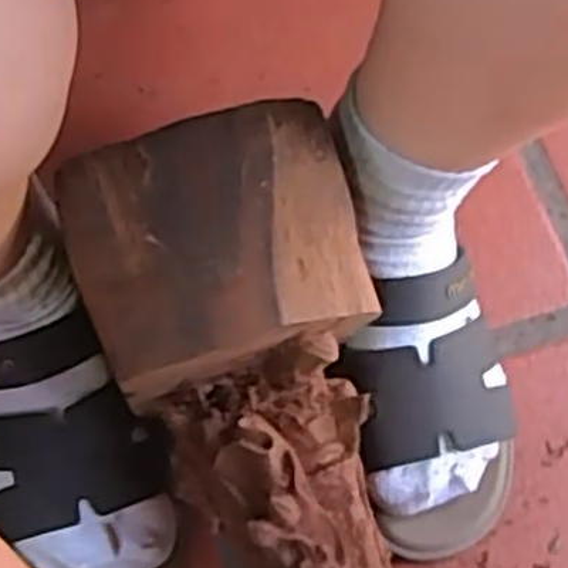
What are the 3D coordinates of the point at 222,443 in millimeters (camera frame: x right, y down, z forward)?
(-26, 67, 399)

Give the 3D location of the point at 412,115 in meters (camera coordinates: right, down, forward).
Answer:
(0.051, -0.067, 0.391)

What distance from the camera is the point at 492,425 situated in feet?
1.63

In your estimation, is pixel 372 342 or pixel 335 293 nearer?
pixel 335 293

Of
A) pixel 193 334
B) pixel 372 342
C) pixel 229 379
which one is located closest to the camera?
pixel 193 334

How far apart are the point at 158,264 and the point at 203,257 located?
0.060 ft

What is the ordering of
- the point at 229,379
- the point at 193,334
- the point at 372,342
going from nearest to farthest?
the point at 193,334
the point at 229,379
the point at 372,342

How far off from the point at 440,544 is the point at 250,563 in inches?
4.31

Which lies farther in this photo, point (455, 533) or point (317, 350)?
point (455, 533)

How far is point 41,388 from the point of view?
17.50 inches

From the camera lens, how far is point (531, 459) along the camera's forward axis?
1.771 ft

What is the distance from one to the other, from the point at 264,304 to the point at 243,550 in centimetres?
12.3

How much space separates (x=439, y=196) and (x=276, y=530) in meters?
0.17

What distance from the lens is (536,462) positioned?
539 millimetres

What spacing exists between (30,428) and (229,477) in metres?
0.11

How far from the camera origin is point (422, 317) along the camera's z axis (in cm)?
48.1

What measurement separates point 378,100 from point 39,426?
0.22m

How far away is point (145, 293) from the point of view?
14.74 inches

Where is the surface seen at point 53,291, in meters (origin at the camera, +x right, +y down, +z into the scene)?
(-0.107, 0.004, 0.438)

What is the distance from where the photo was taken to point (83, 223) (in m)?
0.38

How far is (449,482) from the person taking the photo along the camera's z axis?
486 mm

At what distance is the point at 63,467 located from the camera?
1.478 feet
